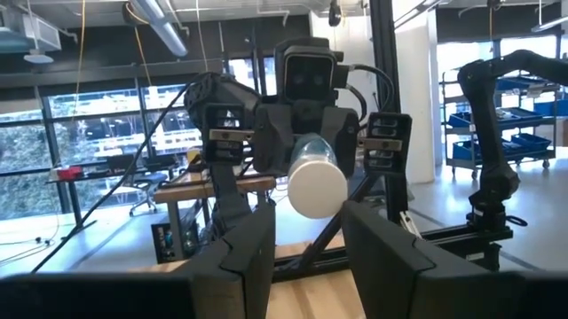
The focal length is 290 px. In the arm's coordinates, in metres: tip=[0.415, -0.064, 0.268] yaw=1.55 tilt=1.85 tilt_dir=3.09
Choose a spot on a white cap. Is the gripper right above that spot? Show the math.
White cap: at (316, 178)
Going straight down, the gripper lands at: (312, 212)
Offset right in the picture ≈ 0.003 m
Offset up in the picture ≈ 0.002 m
Picture right, in the arm's axes = (cos(yaw), sin(yaw)) = (cos(1.55), sin(1.55)) = (0.021, 1.000)
Picture up, in the arm's axes = (-sin(yaw), cos(yaw)) = (-1.000, 0.021)
Move = offset right · picture right + offset up · picture up = 0.003 · (0.021, 1.000) + 0.002 · (-1.000, 0.021) = (-0.002, 0.003) m
Goal = tip + move = (0.415, -0.064) + (-0.002, 0.003) = (0.413, -0.061) m
Length of the move = √((-0.002)² + 0.003²) = 0.004 m
Lined up (within 0.02 m)? 0.004 < 0.02, so yes
